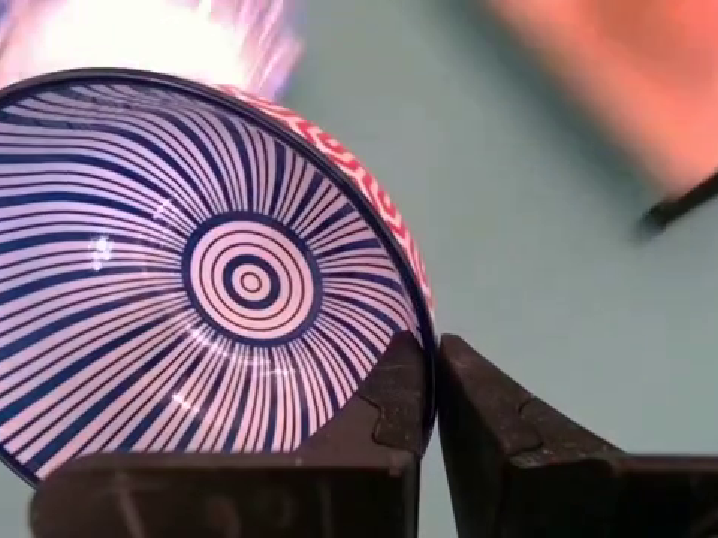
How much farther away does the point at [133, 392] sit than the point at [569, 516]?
101 millimeters
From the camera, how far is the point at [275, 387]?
147 millimeters
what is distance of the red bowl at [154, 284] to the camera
146 millimeters
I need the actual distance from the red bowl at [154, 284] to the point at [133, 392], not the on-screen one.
31 millimeters
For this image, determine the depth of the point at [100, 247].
140 millimeters
